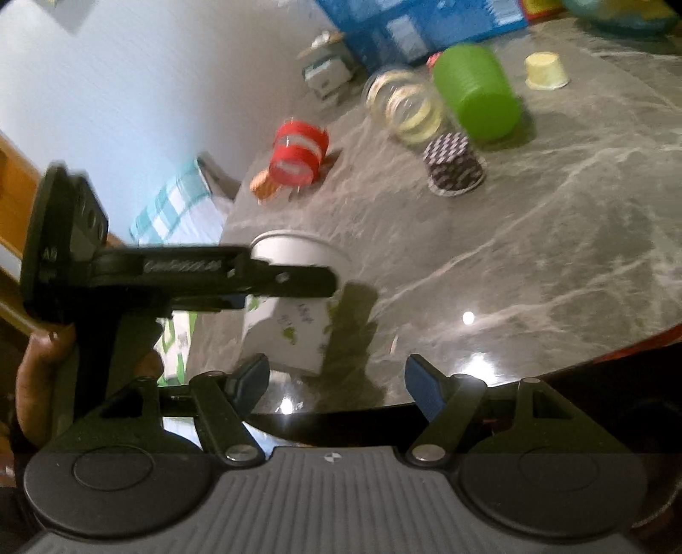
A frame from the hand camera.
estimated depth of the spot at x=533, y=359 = 14 cm
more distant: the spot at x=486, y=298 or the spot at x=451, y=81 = The spot at x=451, y=81
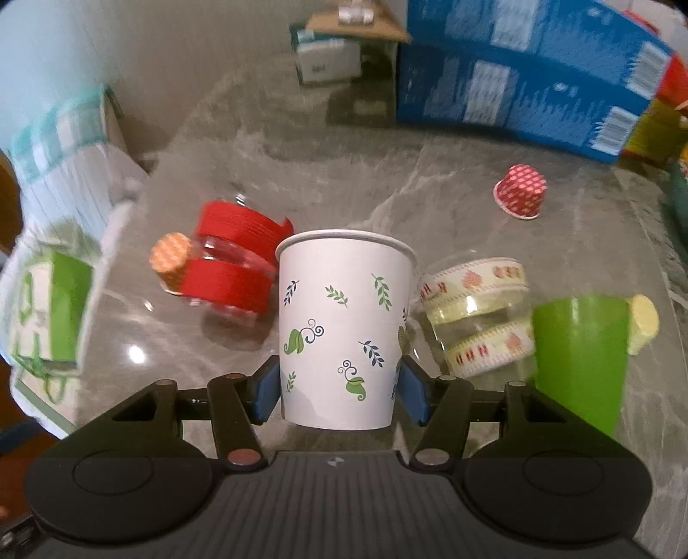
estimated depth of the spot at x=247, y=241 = 18 cm
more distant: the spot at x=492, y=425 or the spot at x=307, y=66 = The spot at x=307, y=66
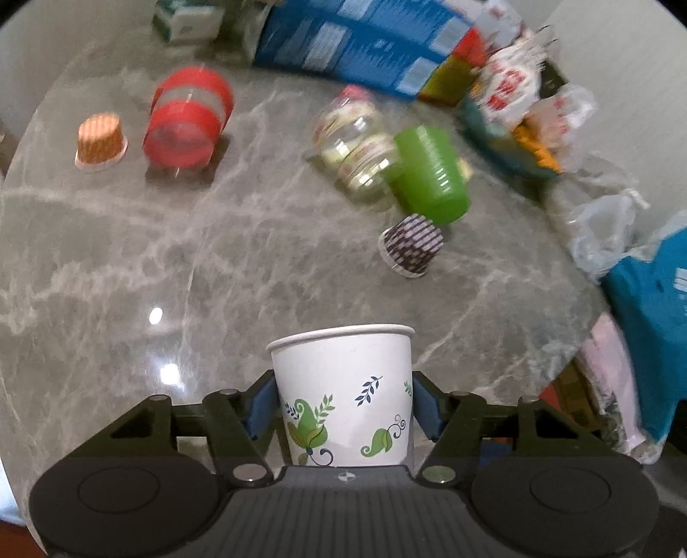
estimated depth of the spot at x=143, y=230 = 18 cm
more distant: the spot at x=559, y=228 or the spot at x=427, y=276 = The spot at x=559, y=228
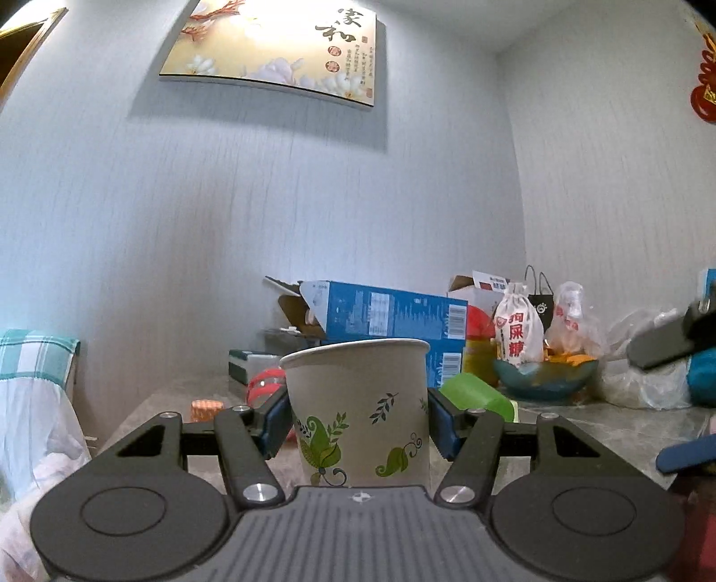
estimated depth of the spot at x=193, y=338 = 73 cm
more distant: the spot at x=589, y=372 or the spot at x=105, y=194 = The spot at x=105, y=194
